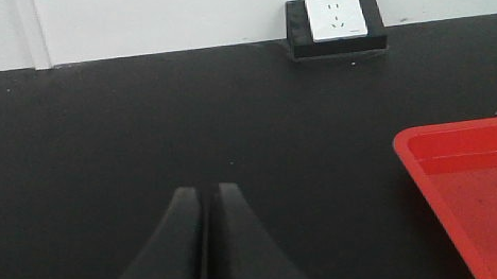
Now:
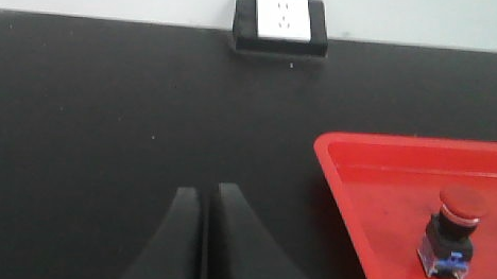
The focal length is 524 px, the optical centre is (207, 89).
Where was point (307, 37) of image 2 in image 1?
[364, 32]
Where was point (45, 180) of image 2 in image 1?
[140, 222]
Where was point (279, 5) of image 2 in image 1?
[330, 7]
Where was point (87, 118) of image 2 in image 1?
[166, 154]
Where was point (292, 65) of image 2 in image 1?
[354, 63]
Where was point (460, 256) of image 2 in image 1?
out of view
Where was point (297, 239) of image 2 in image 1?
[393, 242]
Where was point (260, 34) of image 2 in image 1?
[316, 38]
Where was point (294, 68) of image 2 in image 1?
[357, 66]
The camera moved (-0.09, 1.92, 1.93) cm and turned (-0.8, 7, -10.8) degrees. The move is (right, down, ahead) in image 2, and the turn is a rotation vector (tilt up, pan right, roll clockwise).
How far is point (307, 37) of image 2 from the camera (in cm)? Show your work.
Match in image 1: (364, 32)
Lens distortion: small
Corrected for the turn = (364, 32) rotated by (0.8, -7, 10.8) degrees = (305, 50)
Disparity in y = 50 - 37 = 13 px
Pixels from centre = 50 - 89 = -39 px
Depth = (focal length * move down - pixels from centre * move ahead) / disparity = (524 * 1.92 - (-39) * 1.93) / 13 = (1006.08 - (-75.27)) / 13 = 1081.35 / 13 = 83.2 cm
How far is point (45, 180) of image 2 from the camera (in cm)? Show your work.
Match in image 1: (140, 222)
Lens distortion: small
Corrected for the turn = (140, 222) rotated by (0.8, -7, 10.8) degrees = (50, 196)
Disparity in y = 196 - 180 = 16 px
Pixels from centre = 196 - 89 = 107 px
Depth = (focal length * move down - pixels from centre * move ahead) / disparity = (524 * 1.92 - 107 * 1.93) / 16 = (1006.08 - 206.51) / 16 = 799.57 / 16 = 50.0 cm
